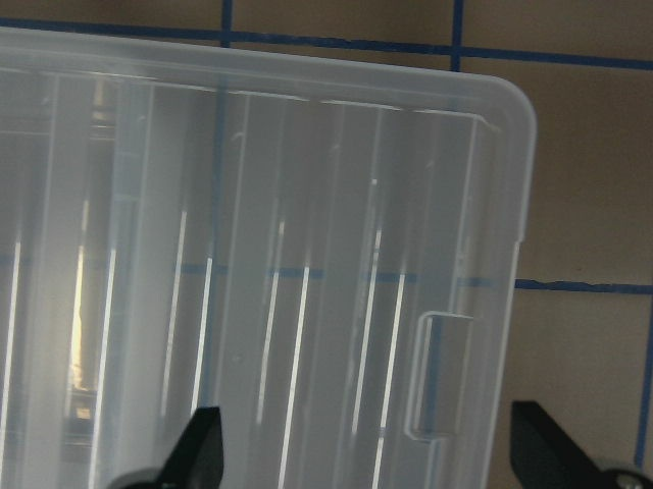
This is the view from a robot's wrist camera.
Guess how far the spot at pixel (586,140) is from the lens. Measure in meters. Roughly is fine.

0.50 meters

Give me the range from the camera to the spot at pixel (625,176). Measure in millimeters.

501 millimeters

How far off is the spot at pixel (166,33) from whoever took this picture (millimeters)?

479 millimeters

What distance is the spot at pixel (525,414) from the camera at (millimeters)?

136 millimeters

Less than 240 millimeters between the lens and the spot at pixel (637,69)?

no

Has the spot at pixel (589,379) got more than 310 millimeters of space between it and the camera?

yes

